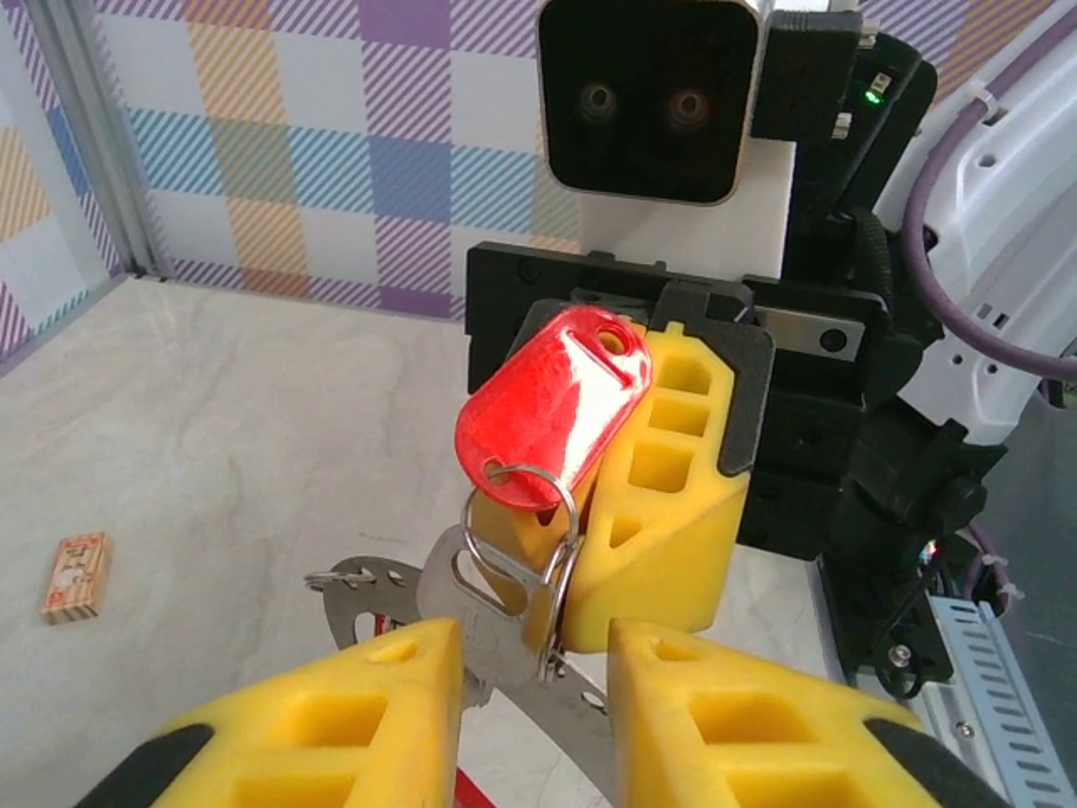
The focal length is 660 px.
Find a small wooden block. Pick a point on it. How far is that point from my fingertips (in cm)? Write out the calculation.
Where the fingertips would meet: at (534, 656), depth ~ 9.3 cm
Small wooden block: at (79, 568), depth ~ 43.1 cm
Ahead = object depth - fingertip depth = 43.1 - 9.3 = 33.8 cm
Right of the fingertips ~ -29.7 cm
Down from the fingertips ~ 7.2 cm
Straight-line distance = sqrt(ahead**2 + right**2 + down**2) = sqrt(33.8**2 + (-29.7)**2 + 7.2**2) = 45.6 cm
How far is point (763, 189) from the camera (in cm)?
14.9
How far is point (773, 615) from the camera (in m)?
0.459
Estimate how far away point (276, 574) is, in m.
0.456
